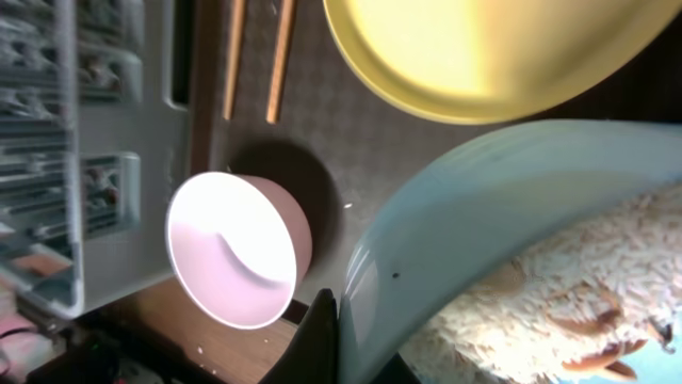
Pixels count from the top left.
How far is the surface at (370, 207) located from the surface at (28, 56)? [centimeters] About 39.3 cm.
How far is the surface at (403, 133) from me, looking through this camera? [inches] About 9.0 in.
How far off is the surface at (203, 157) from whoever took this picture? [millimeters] About 298 mm.
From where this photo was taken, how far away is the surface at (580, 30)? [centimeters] About 17.8 cm.
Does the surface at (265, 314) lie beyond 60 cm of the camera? Nope.
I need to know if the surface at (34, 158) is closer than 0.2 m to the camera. Nope.
